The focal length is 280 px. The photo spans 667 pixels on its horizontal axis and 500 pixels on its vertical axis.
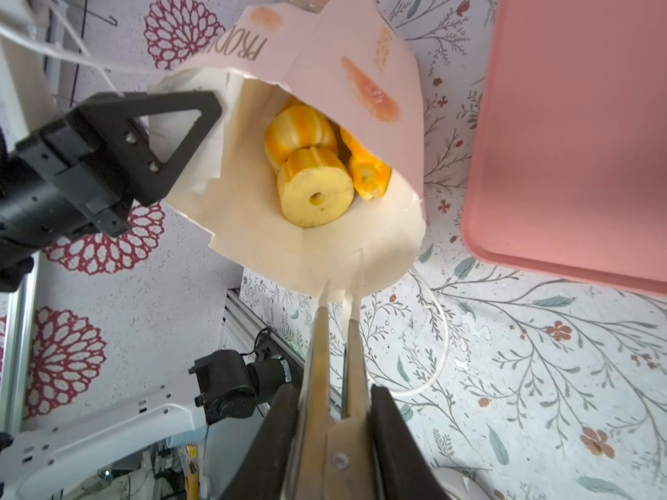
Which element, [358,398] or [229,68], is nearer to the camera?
[358,398]

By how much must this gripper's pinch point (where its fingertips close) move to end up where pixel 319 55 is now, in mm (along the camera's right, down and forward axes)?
(-8, -160, 74)

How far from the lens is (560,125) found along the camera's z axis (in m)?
0.230

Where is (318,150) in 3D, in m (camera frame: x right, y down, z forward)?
(-0.014, -0.085, 0.252)

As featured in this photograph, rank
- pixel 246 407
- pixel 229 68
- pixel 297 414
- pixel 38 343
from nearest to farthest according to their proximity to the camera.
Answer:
pixel 297 414
pixel 229 68
pixel 246 407
pixel 38 343

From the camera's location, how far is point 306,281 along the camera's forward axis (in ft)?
0.845

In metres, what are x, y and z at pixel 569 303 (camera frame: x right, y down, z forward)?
(0.189, 0.040, 0.223)

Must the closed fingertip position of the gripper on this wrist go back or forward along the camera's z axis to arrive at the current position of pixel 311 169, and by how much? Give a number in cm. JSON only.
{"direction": "forward", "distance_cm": 14.4}

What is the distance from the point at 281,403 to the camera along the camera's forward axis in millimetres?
84

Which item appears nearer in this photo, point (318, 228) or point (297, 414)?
point (297, 414)

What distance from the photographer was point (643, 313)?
0.193m

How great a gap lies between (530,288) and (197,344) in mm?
737

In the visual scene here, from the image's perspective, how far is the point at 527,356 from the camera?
24.1 cm

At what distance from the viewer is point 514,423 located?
0.807 feet

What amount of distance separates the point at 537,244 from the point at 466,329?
0.099 m

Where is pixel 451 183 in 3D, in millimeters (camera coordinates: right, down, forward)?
(129, -69, 302)

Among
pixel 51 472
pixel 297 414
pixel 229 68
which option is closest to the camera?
pixel 297 414

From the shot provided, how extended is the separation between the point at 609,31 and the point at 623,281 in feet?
0.593

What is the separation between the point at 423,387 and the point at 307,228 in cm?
20.7

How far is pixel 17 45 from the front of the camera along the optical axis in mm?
154

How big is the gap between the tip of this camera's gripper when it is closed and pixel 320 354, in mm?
15

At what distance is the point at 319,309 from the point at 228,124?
0.170 meters

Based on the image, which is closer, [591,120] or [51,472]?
[591,120]

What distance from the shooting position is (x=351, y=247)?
10.08 inches

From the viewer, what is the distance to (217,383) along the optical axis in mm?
396

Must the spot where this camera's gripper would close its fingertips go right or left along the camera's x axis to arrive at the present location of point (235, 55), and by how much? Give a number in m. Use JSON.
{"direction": "left", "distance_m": 0.058}

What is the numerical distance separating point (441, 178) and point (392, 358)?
0.681ft
